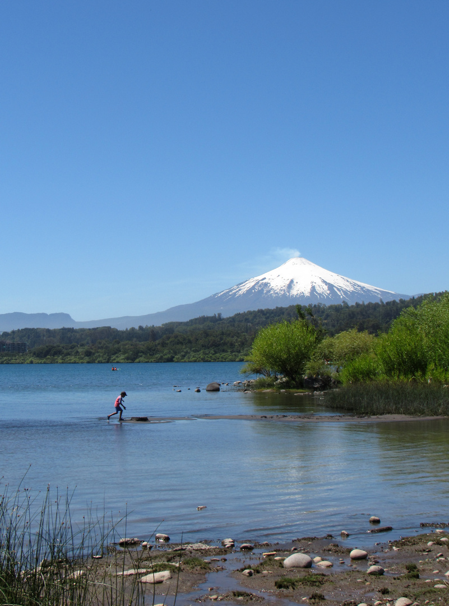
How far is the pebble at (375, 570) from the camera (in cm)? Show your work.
Edges: (367, 569), (384, 572)
Actual size ≈ 25.7 cm
Size in the image = √((384 − 367)² + (572 − 569)²) = 17 px
Focal length ≈ 550 px
Depth = focal length × actual size ÷ size in the image = 550 × 25.7 ÷ 17 = 831.5 cm
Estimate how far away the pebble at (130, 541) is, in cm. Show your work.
Edges: (118, 543), (141, 540)
Actual size ≈ 43.4 cm
Size in the image = √((141 − 118)² + (543 − 540)²) = 23 px
Depth = focal length × actual size ÷ size in the image = 550 × 43.4 ÷ 23 = 1037.8 cm
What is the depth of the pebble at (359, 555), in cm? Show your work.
Edges: (349, 554), (368, 554)
Actual size ≈ 30.7 cm
Size in the image = 368 − 349 = 19 px
Depth = focal length × actual size ÷ size in the image = 550 × 30.7 ÷ 19 = 888.7 cm
